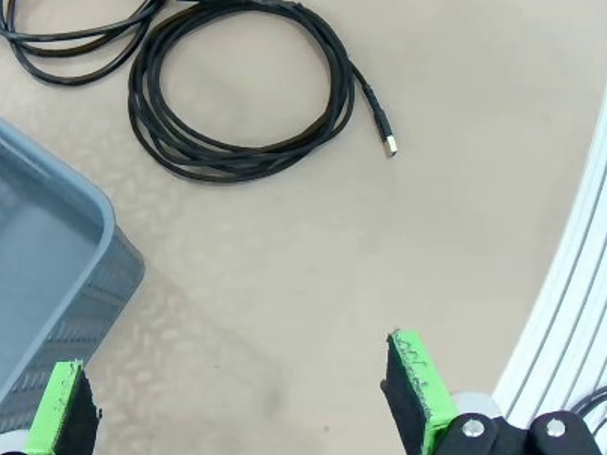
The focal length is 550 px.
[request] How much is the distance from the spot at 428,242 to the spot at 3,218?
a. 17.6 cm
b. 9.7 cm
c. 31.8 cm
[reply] c
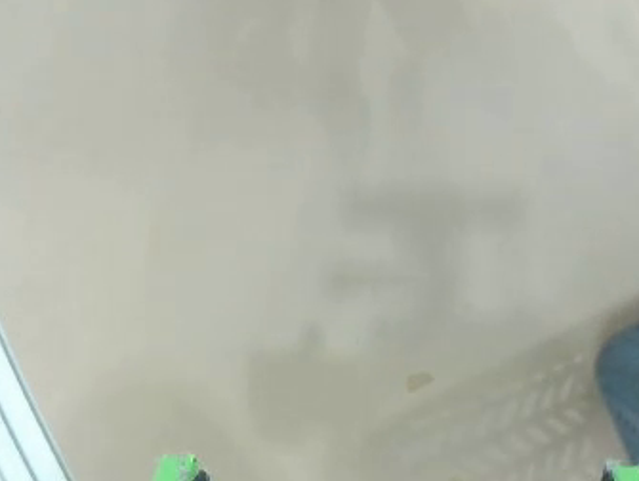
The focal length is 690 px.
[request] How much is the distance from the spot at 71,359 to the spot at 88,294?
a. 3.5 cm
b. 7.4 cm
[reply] a
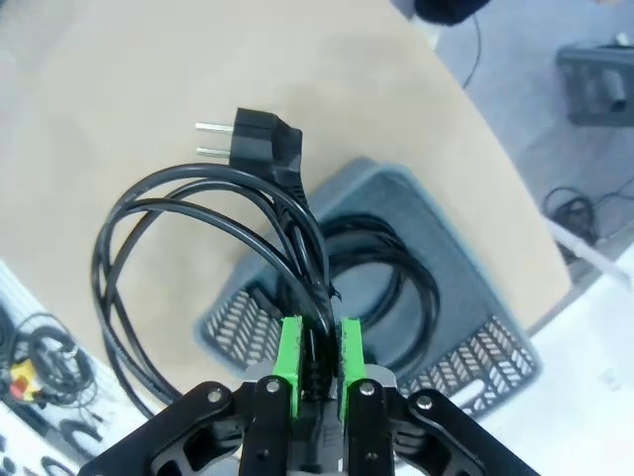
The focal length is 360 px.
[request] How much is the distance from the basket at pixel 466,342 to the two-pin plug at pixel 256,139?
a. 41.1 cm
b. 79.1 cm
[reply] a
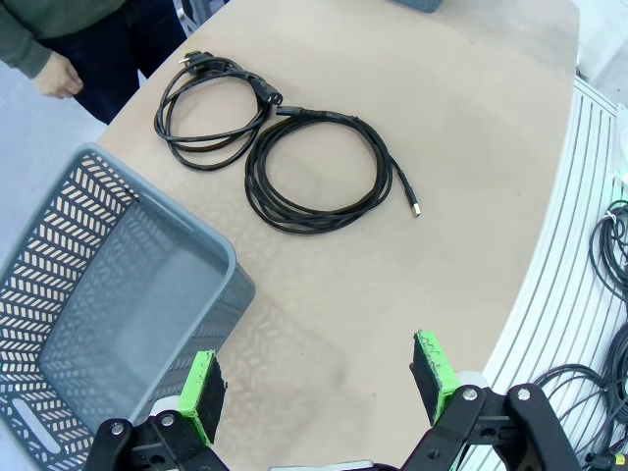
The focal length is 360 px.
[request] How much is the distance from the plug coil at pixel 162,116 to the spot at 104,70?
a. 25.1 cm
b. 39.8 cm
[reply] b
